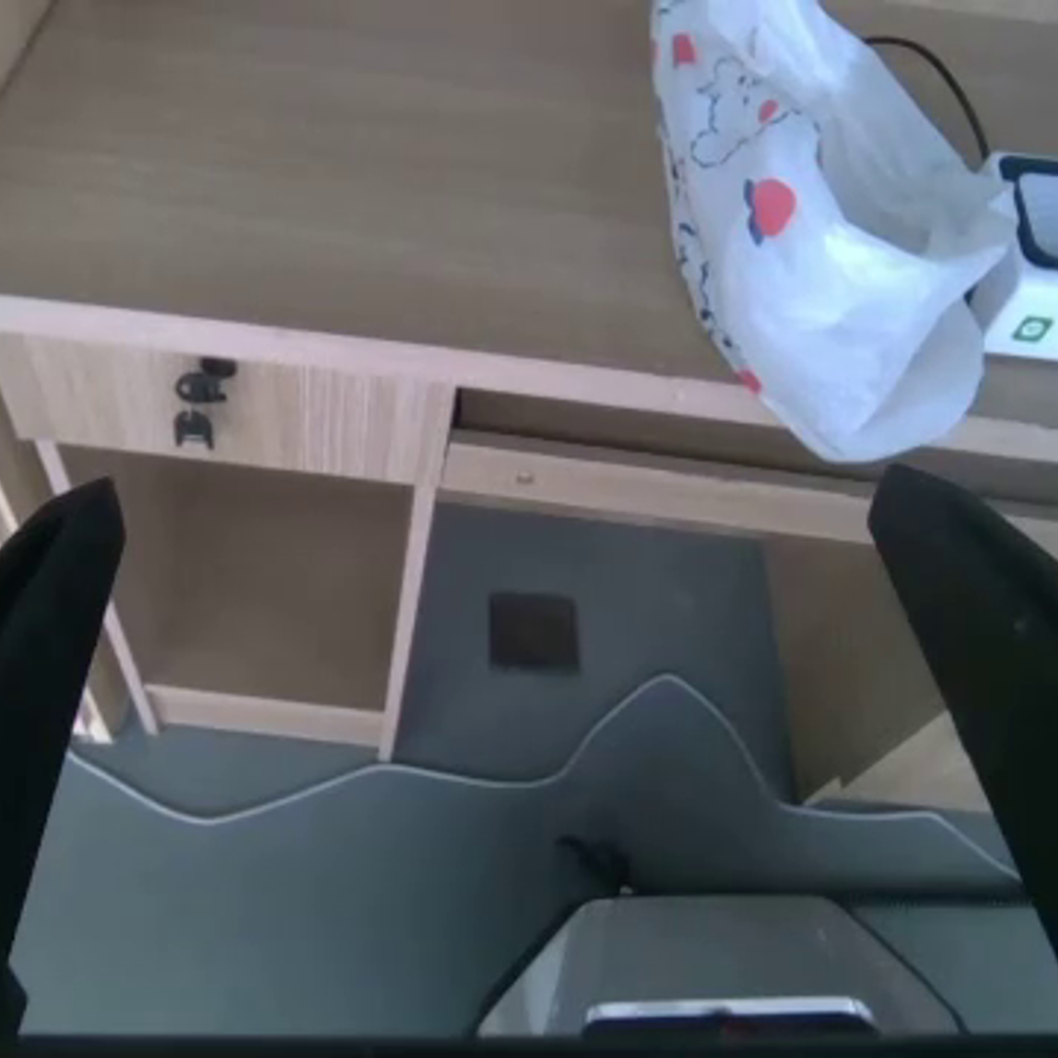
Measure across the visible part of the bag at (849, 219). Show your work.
Physical span ≈ 17.7 cm
Opposite edges: (674, 241), (1009, 199)
Span in pixels = √((1009 - 674)² + (241 - 199)²) = 338 px
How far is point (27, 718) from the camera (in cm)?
10.0
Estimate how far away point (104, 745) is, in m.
1.072
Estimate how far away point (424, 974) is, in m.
0.968
